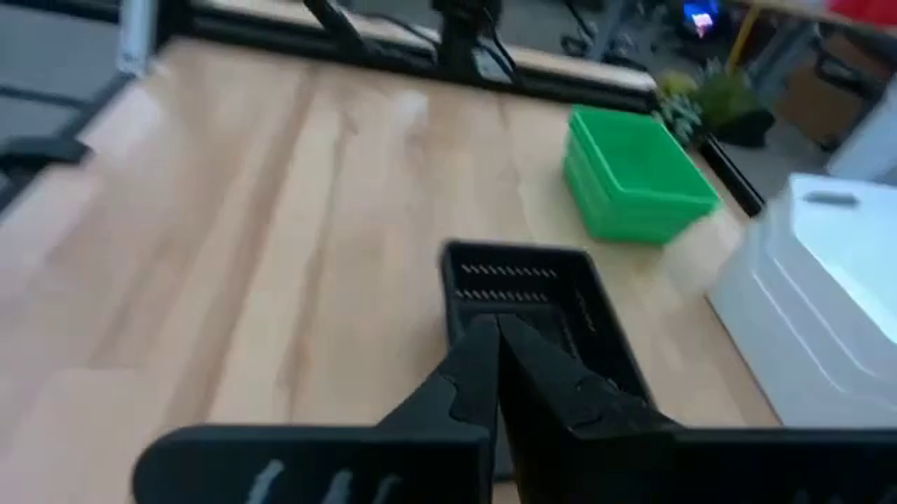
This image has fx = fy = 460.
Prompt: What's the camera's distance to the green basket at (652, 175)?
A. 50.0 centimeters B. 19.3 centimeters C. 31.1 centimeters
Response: A. 50.0 centimeters

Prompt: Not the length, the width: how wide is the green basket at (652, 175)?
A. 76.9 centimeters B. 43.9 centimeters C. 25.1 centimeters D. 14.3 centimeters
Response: D. 14.3 centimeters

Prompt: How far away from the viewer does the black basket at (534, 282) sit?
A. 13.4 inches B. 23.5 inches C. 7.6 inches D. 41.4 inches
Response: A. 13.4 inches

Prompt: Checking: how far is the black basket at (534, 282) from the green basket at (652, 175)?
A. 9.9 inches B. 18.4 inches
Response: A. 9.9 inches

